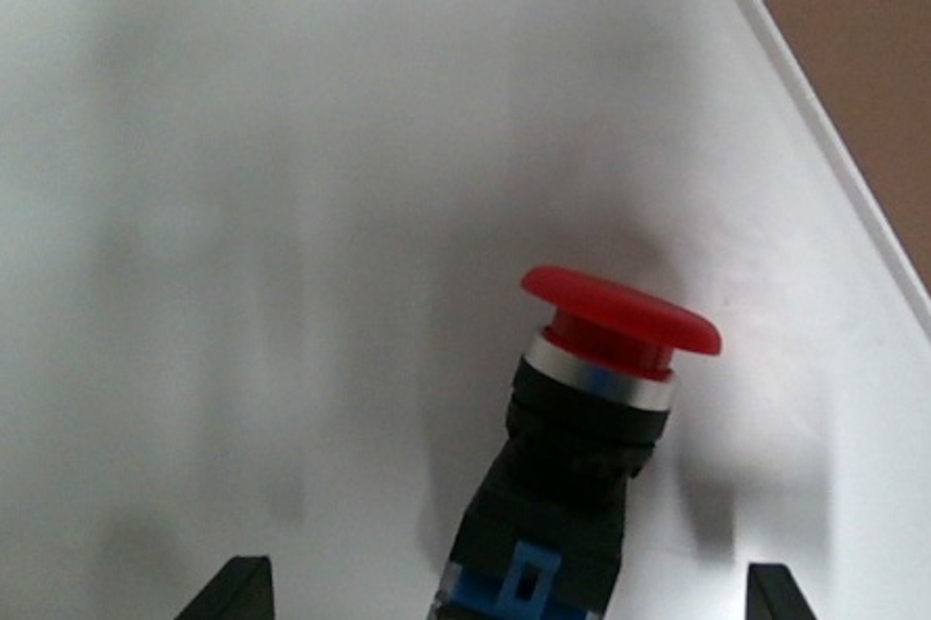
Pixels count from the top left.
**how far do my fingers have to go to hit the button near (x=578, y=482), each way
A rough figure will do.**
right 0 inches / up 1 inch / back 1 inch

